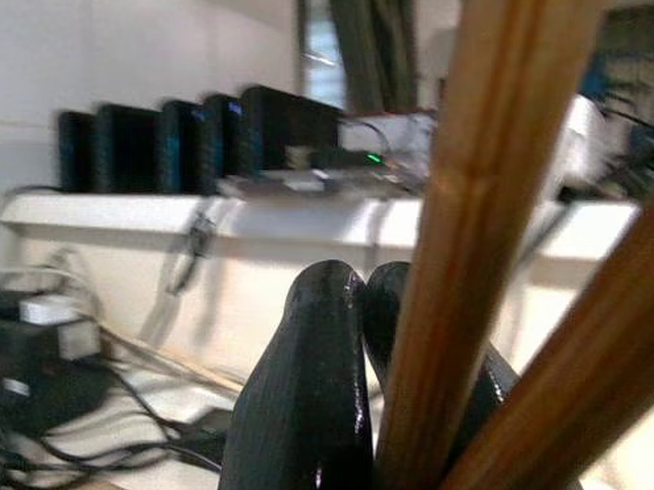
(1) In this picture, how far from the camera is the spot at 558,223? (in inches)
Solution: Approx. 13.9in
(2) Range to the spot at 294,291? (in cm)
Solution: Approx. 9.0cm
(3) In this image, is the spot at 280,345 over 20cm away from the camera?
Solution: No
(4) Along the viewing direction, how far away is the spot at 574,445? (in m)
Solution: Approx. 0.054m
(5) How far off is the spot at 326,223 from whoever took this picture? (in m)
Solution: Approx. 0.449m
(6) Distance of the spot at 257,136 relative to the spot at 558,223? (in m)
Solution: Approx. 0.307m
